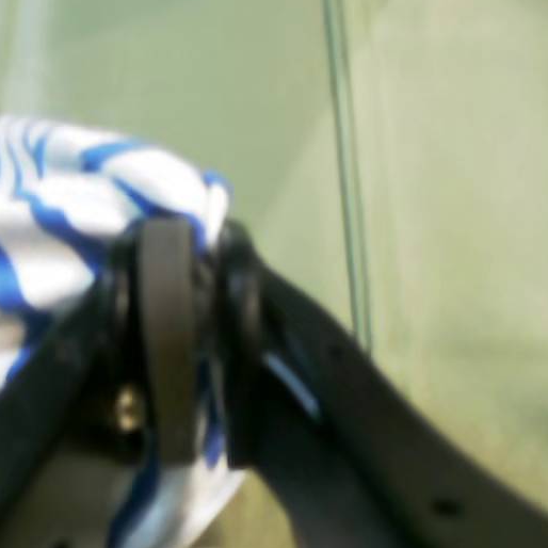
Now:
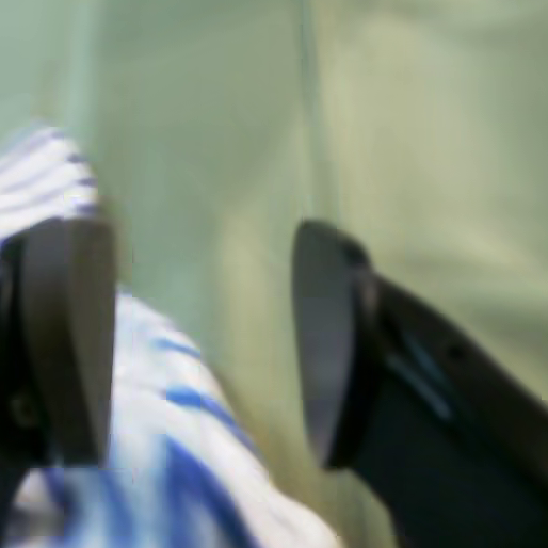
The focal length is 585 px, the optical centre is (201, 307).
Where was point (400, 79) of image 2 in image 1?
[458, 60]
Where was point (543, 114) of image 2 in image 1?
out of view
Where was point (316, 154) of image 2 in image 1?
[344, 173]
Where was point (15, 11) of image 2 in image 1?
out of view
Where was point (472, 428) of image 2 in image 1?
on the gripper
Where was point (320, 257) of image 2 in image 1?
on the gripper
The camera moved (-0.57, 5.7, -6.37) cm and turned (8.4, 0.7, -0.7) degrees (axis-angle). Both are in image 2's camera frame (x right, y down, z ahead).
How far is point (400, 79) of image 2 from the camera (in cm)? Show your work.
Match in image 1: (458, 60)
Lens distortion: small
With the camera's turn undone = (458, 60) rotated by (-8.4, -0.7, 0.7) degrees = (440, 160)
Disparity in y = 160 − 79 = 81 px
Pixels from centre = 160 − 307 = -147 px
Depth = (focal length × move down − pixels from centre × move ahead) / disparity = (585 × 5.7 − (-147) × (-6.37)) / 81 = (3334.5 − 936.39) / 81 = 2398.11 / 81 = 29.6 cm
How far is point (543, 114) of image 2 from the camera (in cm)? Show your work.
Match in image 1: out of view, so can't triangulate
Depth ≈ 27.3 cm
